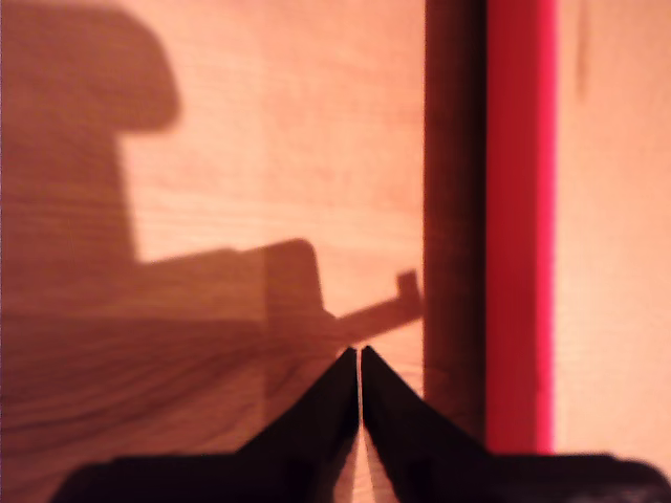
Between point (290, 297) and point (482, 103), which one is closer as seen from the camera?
point (290, 297)

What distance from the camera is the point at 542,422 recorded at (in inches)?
5.31

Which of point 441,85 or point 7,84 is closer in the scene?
point 7,84

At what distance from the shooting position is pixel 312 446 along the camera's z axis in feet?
0.267

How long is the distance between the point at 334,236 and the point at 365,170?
25 millimetres

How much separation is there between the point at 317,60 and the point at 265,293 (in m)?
0.073

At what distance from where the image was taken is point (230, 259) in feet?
0.433

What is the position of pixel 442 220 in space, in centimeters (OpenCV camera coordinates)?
(3.6, -1.5, 17.6)

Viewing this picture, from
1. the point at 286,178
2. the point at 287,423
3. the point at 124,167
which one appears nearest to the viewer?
the point at 287,423

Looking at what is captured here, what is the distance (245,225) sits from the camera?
0.134 m

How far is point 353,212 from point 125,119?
0.231ft

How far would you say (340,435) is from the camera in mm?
95

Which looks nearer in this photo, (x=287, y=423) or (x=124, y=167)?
(x=287, y=423)

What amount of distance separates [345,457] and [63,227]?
0.273 feet

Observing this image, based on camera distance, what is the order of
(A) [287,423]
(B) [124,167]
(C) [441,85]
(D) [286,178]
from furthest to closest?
1. (C) [441,85]
2. (D) [286,178]
3. (B) [124,167]
4. (A) [287,423]

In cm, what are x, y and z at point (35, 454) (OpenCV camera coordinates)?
(-7.2, 4.4, 10.9)

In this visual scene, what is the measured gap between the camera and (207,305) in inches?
5.08

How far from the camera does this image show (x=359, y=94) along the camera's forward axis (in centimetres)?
15.4

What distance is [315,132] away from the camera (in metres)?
0.145

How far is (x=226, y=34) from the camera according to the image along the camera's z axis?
0.425 feet

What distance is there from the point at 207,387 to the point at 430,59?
133 millimetres

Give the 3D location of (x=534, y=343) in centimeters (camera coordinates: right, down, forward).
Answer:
(5.4, 2.4, 13.8)

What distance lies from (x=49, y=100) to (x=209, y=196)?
4.1 cm
